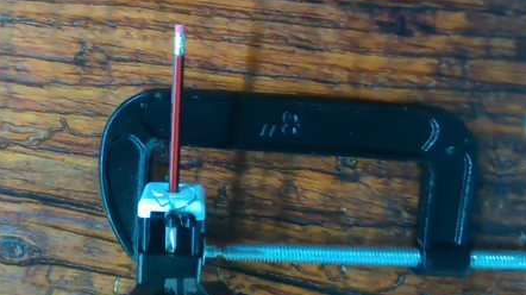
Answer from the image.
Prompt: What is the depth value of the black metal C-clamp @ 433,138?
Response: Depth: 16.4 inches.

